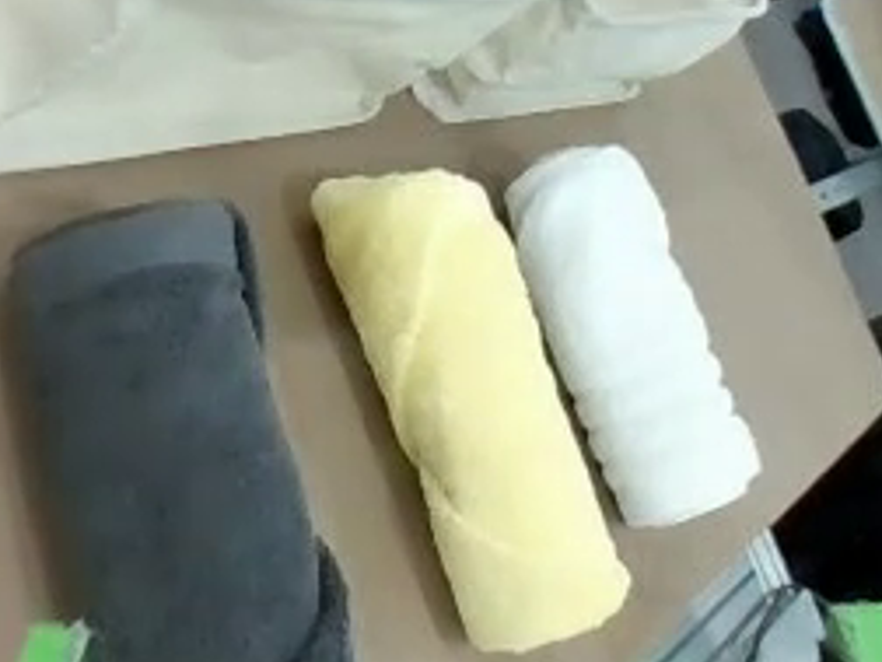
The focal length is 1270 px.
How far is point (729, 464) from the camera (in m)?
0.662
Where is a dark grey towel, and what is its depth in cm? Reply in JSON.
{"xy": [204, 572], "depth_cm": 38.4}
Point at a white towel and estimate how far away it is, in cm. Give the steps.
Pixel: (614, 302)
Endpoints: (557, 157), (697, 512)
Size in the image = √((697 − 557)² + (512 − 157)²) = 382 px
Real size ≈ 20.4 cm
Depth = focal length × real size ÷ size in the image = 1270 × 20.4 ÷ 382 = 67.8 cm
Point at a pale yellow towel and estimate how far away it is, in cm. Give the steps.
Pixel: (421, 257)
Endpoints: (391, 176), (563, 635)
Size in the image = √((563 − 391)² + (635 − 176)²) = 490 px
Real size ≈ 21.2 cm
Depth = focal length × real size ÷ size in the image = 1270 × 21.2 ÷ 490 = 54.9 cm
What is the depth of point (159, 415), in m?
0.393
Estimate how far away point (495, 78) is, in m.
0.687
